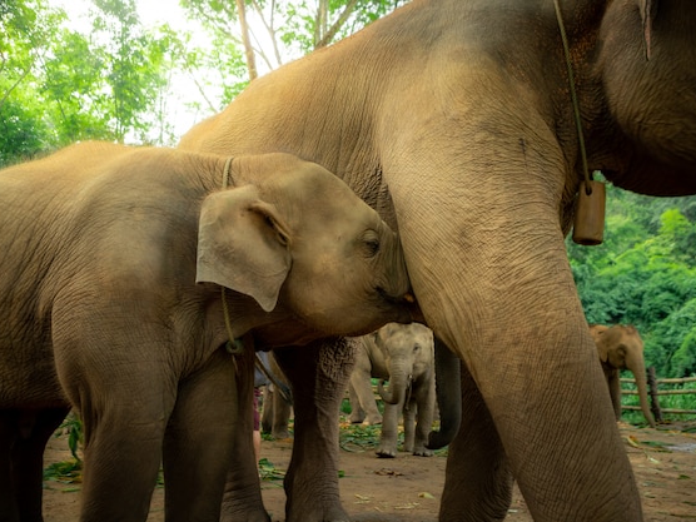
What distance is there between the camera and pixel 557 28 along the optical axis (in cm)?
232

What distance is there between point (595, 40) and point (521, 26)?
21 cm

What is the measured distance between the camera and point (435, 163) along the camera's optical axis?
2.16 m

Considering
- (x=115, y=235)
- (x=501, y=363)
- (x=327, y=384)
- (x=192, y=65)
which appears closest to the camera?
(x=501, y=363)

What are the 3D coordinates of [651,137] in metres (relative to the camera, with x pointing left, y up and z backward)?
(-0.83, 0.34, -2.21)

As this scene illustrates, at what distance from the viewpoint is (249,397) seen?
2897 mm

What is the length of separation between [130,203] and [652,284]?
16.1 metres

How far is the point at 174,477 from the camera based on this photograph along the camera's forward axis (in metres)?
2.45

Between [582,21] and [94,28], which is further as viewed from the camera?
[94,28]

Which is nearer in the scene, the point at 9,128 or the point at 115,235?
the point at 115,235

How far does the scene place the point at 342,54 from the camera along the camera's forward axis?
9.03 feet

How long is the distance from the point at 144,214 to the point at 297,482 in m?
1.56

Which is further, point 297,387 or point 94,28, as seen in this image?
point 94,28

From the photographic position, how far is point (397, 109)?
2376mm

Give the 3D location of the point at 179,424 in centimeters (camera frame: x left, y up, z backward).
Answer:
(50, -49, -245)

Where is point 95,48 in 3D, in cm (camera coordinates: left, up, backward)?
(470, 396, -1529)

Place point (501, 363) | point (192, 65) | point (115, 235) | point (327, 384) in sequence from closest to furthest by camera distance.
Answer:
1. point (501, 363)
2. point (115, 235)
3. point (327, 384)
4. point (192, 65)

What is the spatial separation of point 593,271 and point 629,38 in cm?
1747

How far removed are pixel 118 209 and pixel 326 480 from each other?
162 cm

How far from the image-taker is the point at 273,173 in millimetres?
2545

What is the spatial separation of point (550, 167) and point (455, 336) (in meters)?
0.54

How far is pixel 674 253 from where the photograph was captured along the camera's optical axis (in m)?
21.7

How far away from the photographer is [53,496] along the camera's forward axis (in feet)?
13.7
